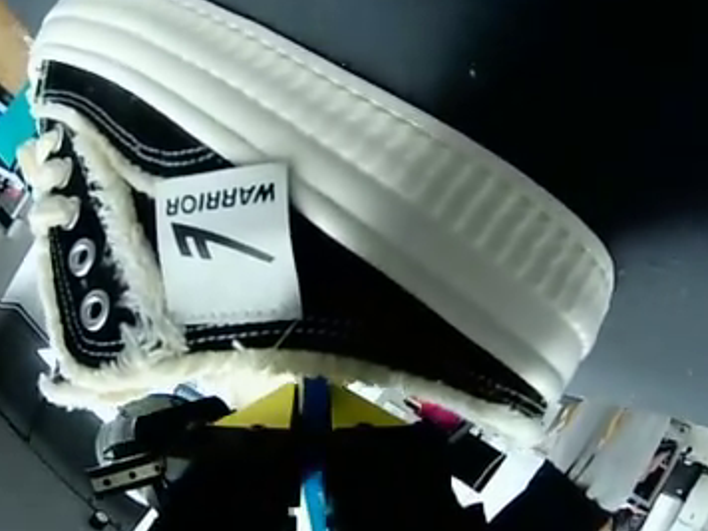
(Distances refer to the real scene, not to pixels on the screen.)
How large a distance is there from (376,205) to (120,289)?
7.0cm

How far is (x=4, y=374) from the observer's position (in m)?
2.611

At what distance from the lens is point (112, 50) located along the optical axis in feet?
0.324

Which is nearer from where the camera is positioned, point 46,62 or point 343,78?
point 343,78

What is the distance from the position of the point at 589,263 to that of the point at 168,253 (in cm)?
10.1

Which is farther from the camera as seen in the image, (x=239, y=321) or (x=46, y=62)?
(x=46, y=62)

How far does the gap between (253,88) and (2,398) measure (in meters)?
4.031

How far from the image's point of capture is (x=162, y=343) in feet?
0.299

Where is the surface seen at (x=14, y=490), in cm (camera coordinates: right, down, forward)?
(-238.5, 177.5, 198.2)

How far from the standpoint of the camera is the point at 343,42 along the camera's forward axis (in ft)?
0.262

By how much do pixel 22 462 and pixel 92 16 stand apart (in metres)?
3.697

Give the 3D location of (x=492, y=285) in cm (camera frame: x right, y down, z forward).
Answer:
(3.0, 0.5, 8.6)

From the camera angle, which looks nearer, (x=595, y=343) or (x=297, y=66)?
(x=297, y=66)

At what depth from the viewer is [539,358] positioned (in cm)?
8.9

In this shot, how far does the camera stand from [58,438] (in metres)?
2.706

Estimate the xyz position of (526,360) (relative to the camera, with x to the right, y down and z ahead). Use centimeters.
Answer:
(3.9, 2.2, 8.8)

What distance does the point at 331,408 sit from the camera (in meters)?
0.097

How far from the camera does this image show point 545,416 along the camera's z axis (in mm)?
95

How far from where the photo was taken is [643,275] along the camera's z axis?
8.2 centimetres

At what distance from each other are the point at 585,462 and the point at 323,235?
145.2 cm

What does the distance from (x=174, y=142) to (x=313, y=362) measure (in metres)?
0.065
